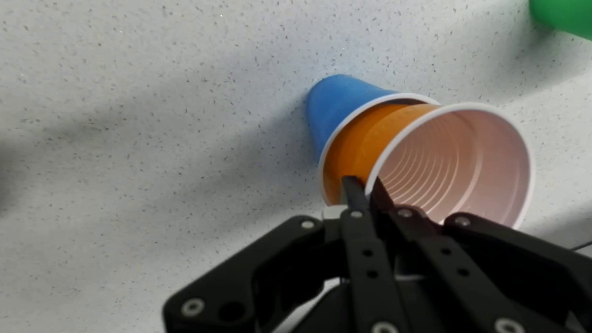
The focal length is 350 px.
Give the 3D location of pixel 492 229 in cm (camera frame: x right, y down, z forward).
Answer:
(6.4, 2.1, 11.5)

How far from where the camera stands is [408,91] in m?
0.322

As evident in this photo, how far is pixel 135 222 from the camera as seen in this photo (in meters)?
0.336

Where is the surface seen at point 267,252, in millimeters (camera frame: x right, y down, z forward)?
(-9, 26, 106)

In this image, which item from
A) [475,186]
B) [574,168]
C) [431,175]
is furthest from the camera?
[574,168]

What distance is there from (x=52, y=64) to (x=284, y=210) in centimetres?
23.1

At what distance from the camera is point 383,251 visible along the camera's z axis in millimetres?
100

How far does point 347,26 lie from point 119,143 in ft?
0.691

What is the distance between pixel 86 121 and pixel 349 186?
0.760 feet

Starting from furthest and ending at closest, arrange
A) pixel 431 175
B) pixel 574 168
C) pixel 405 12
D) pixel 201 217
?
1. pixel 574 168
2. pixel 201 217
3. pixel 405 12
4. pixel 431 175

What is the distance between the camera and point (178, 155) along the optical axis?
309mm

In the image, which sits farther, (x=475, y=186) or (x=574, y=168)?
(x=574, y=168)

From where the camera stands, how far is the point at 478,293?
8.0 cm

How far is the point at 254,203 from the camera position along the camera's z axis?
352mm

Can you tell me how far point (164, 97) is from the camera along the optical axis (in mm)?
282

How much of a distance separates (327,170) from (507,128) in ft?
0.307

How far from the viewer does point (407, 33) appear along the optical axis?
293mm

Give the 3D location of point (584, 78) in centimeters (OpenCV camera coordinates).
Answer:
(28.6, -8.8, 34.7)

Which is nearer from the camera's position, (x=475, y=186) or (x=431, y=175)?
(x=475, y=186)

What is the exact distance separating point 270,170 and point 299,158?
3.0cm

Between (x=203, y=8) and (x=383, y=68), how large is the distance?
155mm

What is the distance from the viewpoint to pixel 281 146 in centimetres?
32.5
